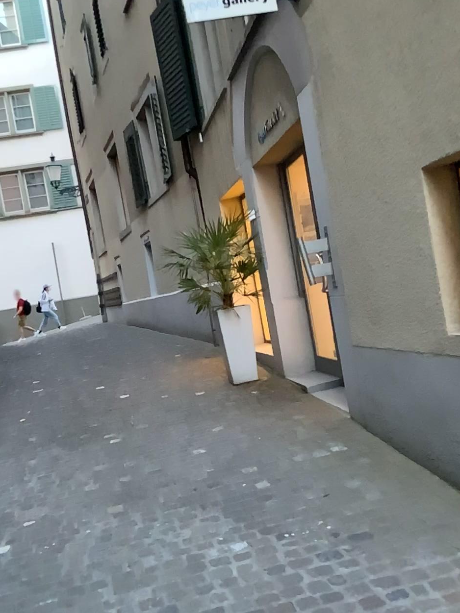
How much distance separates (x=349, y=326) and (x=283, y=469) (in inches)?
42.3

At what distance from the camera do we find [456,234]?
341 cm

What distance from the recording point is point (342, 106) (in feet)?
14.0

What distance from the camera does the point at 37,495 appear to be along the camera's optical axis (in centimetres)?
458

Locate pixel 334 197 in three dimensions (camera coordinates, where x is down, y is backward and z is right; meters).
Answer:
(-0.65, -4.67, 0.63)

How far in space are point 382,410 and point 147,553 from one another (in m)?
1.72

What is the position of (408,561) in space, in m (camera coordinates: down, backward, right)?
(0.96, -2.95, 0.67)

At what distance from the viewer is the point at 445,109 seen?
314cm

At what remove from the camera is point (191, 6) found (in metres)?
4.86

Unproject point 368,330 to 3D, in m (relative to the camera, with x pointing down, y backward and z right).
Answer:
(0.14, -4.59, 0.81)

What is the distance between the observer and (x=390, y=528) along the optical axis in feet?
10.8

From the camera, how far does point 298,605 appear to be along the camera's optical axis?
2.75 metres

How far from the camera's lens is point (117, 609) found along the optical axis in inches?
116

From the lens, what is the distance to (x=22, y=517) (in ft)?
13.9
